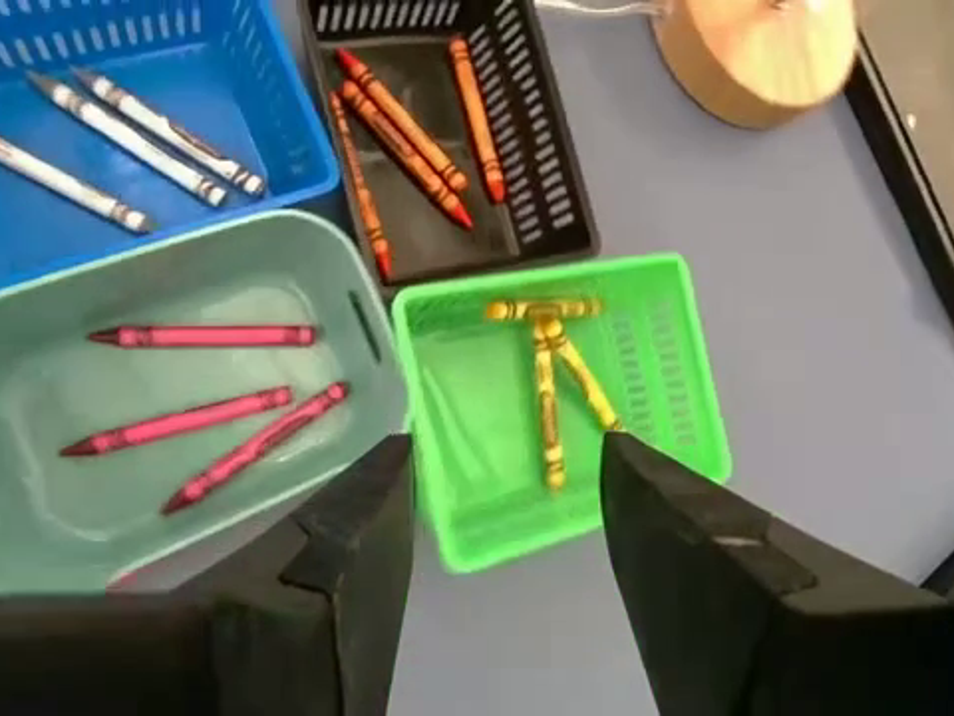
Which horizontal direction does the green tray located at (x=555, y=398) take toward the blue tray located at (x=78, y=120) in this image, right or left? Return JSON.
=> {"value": "left"}
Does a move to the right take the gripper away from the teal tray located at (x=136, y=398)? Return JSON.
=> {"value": true}
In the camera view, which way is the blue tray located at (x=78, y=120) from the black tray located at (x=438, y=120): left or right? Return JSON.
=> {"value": "left"}
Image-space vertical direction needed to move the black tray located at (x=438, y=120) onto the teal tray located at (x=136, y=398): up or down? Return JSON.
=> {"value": "down"}
